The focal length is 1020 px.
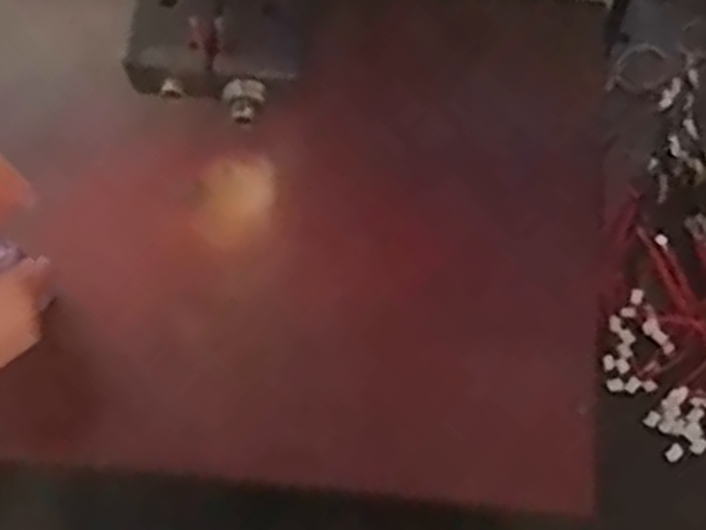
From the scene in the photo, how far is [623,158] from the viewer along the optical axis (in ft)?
1.738

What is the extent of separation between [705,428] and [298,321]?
0.215 m

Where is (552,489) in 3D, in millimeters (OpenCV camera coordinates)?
(69, 77, 349)

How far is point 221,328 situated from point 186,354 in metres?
0.016

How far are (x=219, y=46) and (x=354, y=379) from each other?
5.17 inches

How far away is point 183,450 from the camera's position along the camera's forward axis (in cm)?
37.2

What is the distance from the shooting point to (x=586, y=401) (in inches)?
14.19

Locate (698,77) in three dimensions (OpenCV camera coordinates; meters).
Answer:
(0.188, -0.102, 0.557)

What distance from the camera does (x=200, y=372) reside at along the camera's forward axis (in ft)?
1.240

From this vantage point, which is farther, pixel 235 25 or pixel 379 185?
pixel 379 185

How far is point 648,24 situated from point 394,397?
0.308 metres

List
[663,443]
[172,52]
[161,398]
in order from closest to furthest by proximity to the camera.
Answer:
1. [172,52]
2. [161,398]
3. [663,443]

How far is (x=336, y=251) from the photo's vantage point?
0.396 m

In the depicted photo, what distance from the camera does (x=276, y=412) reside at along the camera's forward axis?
1.234ft

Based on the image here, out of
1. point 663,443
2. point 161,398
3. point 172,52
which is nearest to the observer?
point 172,52

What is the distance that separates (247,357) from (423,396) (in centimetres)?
6.7

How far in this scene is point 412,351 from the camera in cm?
37.9

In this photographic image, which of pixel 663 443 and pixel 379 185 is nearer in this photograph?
pixel 379 185

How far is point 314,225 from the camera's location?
0.399 metres

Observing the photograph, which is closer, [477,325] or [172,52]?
[172,52]

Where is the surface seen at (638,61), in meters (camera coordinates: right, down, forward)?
(0.157, -0.111, 0.561)

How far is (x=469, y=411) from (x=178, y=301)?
4.56 inches

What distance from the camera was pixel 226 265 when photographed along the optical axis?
15.34 inches
